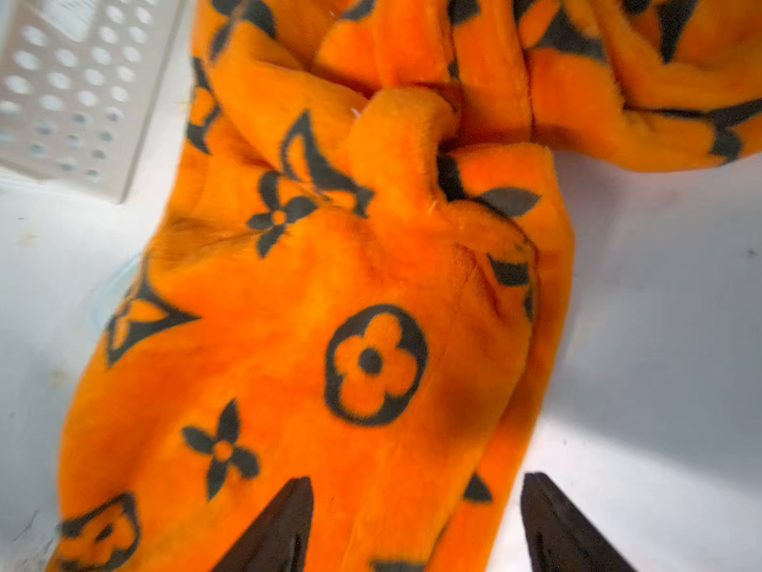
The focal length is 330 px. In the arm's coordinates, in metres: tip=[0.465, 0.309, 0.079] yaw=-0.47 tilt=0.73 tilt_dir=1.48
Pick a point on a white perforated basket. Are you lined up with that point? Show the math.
White perforated basket: at (49, 69)
Going straight down, the gripper lands at: (445, 450)
Gap right in the picture ≈ -0.234 m
Gap up in the picture ≈ 0.200 m
Picture right, in the arm's axes = (cos(yaw), sin(yaw)) = (cos(-0.47), sin(-0.47)) = (0.892, -0.453)
Picture up, in the arm's axes = (-sin(yaw), cos(yaw)) = (0.453, 0.892)
Move = gap right × picture right + gap up × picture up = -0.234 × (0.892, -0.453) + 0.200 × (0.453, 0.892) = (-0.118, 0.284) m
Target = tip + move = (0.465, 0.309) + (-0.118, 0.284) = (0.347, 0.593) m
Distance to move = √((-0.118)² + 0.284²) = 0.308 m
Lined up (within 0.02 m)? 0.308 ≥ 0.02, so no
